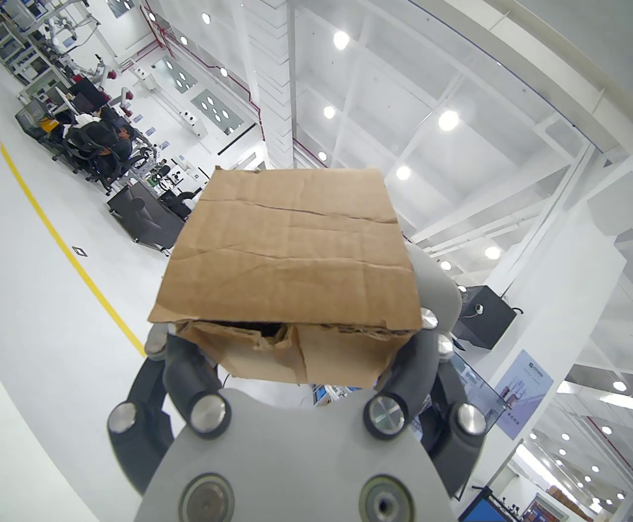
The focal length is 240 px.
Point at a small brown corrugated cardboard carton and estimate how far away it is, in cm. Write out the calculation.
Position in the image: (289, 276)
Edges: (164, 275), (414, 278)
Size in the image = sqrt((414 - 164)**2 + (278 - 275)**2) = 250 px
True size ~ 8.2 cm
Depth = focal length * true size / size in the image = 240 * 8.2 / 250 = 7.9 cm
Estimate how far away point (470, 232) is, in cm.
428.6
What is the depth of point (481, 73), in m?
2.298
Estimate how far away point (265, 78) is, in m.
4.640
